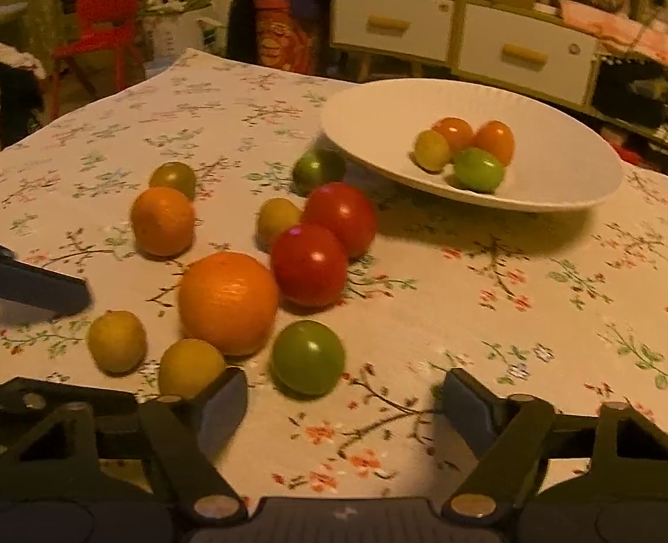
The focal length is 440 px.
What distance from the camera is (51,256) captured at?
0.22 m

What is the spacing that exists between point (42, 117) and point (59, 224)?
0.45 metres

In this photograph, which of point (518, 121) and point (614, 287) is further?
point (518, 121)

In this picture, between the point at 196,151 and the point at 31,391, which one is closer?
the point at 31,391

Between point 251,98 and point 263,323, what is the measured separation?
320 mm

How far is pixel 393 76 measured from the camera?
1223mm

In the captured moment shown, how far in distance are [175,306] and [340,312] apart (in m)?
0.08

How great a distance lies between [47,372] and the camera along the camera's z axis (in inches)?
6.32

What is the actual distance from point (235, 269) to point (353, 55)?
1.30m

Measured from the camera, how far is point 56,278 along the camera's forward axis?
173mm

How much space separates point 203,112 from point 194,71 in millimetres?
168

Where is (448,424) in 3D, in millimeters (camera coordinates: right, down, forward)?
(41, 55, 146)

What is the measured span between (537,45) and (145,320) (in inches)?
44.38

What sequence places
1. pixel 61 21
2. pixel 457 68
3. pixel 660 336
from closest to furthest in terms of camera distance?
1. pixel 660 336
2. pixel 457 68
3. pixel 61 21

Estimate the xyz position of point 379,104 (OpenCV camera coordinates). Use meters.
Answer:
(0.035, -0.131, 0.322)

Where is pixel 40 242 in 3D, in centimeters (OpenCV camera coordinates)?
(-18.7, -1.9, 23.2)

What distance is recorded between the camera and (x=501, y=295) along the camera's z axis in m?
0.20

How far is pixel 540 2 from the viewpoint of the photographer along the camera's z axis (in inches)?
37.49

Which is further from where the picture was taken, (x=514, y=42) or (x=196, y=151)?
(x=514, y=42)

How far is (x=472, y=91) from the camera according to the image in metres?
0.34

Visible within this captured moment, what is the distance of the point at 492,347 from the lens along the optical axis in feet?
0.57

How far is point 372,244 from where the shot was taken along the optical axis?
0.23m

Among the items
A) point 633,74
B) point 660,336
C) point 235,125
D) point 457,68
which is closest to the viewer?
point 660,336
